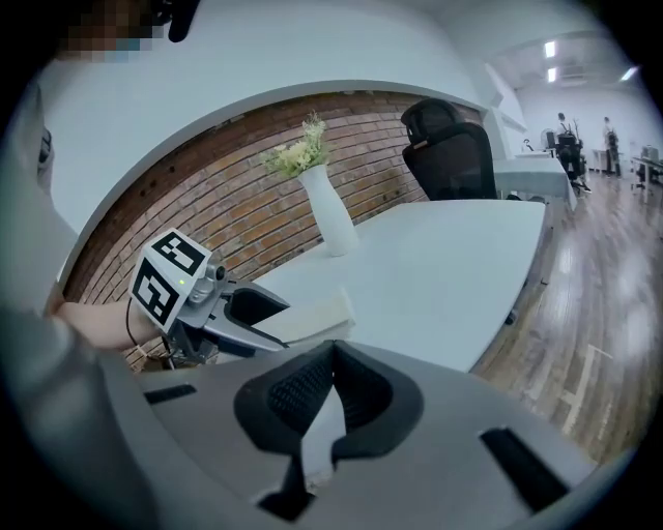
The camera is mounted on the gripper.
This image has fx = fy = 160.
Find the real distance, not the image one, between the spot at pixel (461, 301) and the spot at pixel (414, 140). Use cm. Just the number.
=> 73
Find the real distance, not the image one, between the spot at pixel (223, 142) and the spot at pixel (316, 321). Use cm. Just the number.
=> 85
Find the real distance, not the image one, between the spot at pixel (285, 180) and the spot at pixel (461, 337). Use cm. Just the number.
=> 79
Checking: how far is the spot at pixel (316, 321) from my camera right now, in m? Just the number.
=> 0.18
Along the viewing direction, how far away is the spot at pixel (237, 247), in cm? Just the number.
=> 66
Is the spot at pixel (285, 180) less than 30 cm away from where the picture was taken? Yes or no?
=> No
